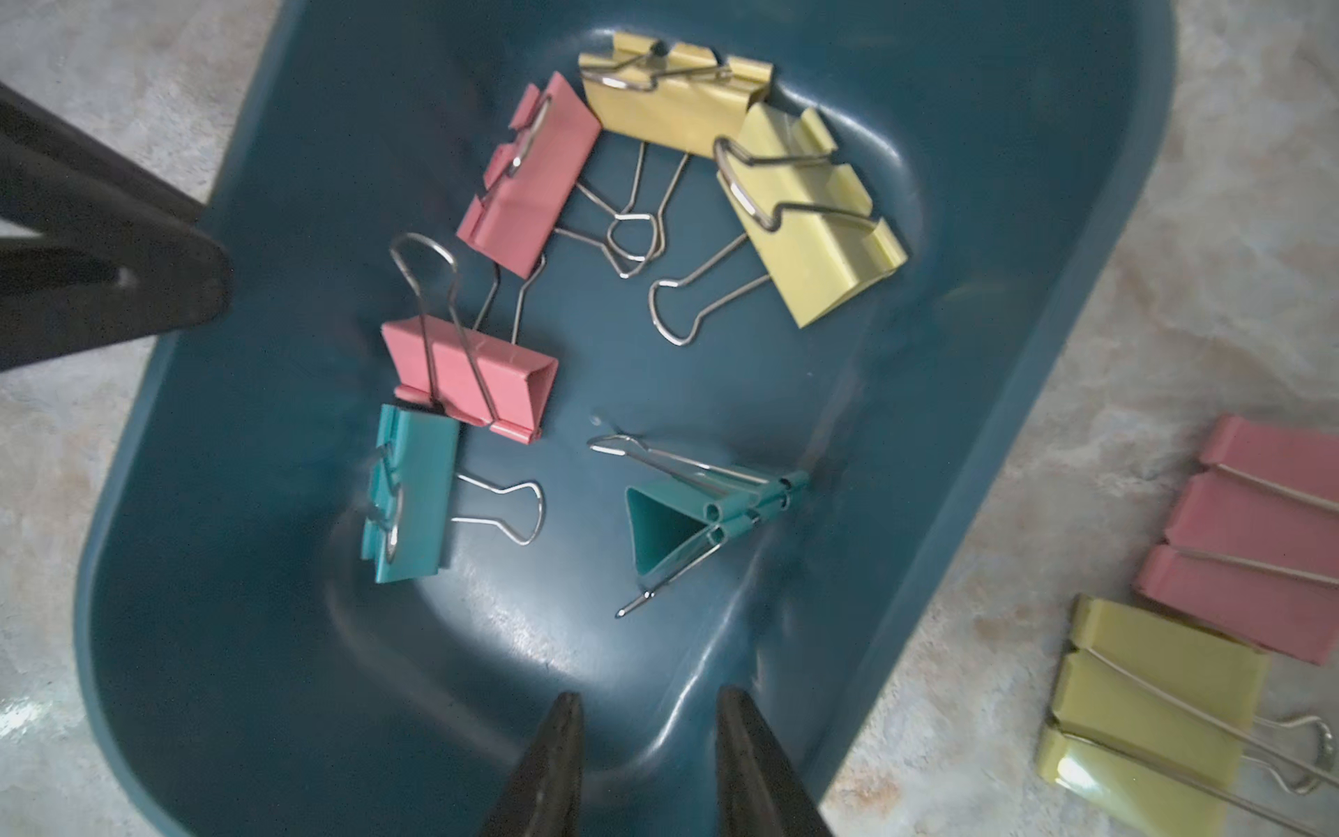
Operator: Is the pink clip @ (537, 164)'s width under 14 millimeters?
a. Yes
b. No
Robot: b
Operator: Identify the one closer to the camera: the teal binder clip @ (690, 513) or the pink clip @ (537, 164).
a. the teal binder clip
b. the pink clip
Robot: a
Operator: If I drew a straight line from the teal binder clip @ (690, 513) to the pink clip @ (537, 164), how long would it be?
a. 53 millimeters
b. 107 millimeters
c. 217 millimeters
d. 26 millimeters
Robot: b
